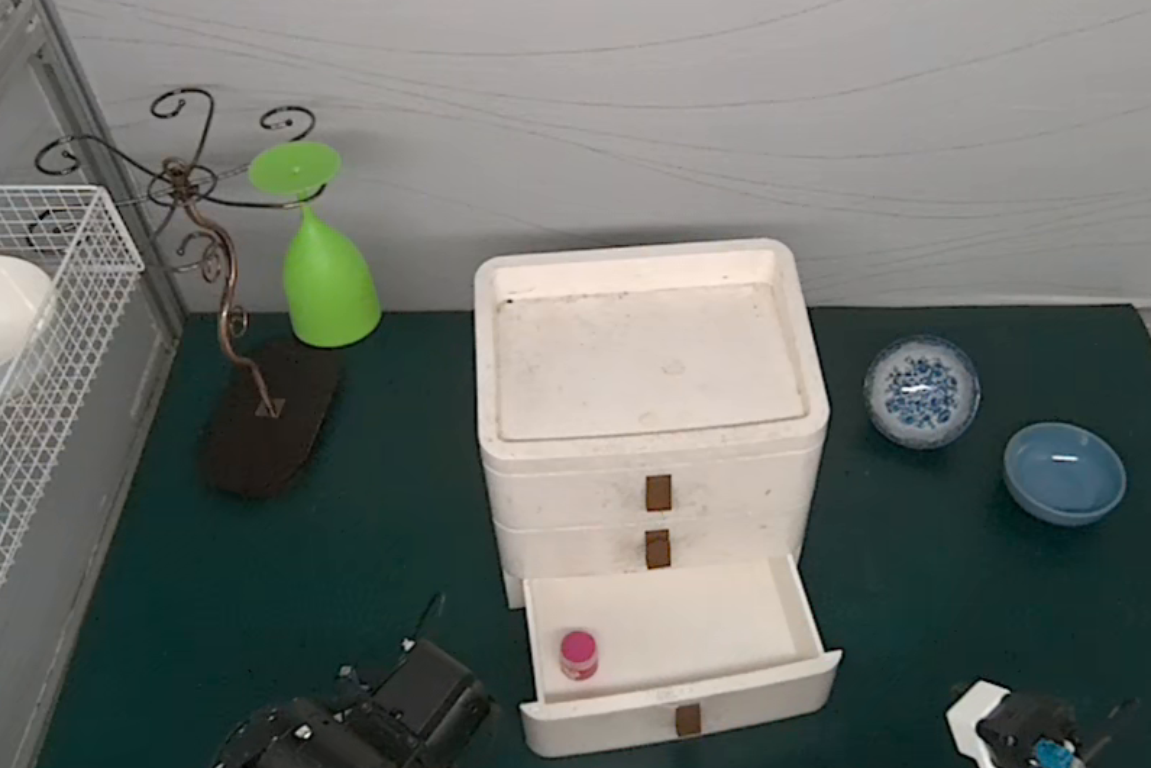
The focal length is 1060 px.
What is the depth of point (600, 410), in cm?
83.8
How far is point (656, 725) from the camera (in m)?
0.881
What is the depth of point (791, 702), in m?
0.876
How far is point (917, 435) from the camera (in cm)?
112.6
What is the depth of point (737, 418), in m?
0.826
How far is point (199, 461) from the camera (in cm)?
108.7
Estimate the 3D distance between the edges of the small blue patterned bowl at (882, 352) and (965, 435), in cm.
12.2
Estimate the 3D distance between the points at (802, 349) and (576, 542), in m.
0.248
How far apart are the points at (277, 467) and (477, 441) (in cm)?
36.2
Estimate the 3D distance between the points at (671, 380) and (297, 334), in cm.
36.3
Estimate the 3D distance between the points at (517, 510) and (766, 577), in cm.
28.2
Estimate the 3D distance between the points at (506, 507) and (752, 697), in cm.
25.7
